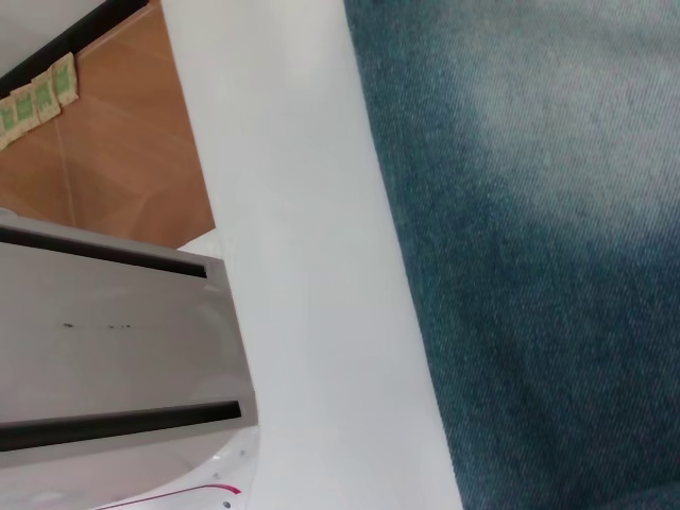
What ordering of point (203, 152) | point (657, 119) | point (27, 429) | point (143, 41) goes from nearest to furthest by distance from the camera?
1. point (657, 119)
2. point (203, 152)
3. point (27, 429)
4. point (143, 41)

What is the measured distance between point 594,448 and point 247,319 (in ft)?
0.428

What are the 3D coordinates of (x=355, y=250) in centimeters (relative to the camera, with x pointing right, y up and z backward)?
(0.3, 0.2, -23.3)

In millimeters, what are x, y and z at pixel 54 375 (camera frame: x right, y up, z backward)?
(-211, -86, -469)

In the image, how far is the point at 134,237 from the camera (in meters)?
1.328

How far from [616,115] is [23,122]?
1589 mm

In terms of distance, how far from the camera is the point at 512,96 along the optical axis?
0.215 meters

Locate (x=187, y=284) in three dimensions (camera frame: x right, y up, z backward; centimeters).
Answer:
(-16.4, -2.8, -66.4)

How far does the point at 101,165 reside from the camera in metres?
1.398

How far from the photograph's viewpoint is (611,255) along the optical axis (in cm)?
19.5

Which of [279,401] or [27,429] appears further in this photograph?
[27,429]

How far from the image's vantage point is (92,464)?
1.640 feet

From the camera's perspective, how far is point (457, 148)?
0.723 ft

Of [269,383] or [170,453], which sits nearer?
[269,383]

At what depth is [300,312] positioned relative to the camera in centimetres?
24.0

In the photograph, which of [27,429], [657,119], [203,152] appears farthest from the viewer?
[27,429]

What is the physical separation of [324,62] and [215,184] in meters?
0.067

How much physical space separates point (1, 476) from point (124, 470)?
15.8 cm

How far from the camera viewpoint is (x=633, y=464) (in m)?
0.185

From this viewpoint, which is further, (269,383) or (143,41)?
(143,41)

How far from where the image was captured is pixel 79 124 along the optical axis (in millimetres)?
1443

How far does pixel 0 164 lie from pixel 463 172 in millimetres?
1598

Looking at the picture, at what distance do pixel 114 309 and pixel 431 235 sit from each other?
1.337 feet
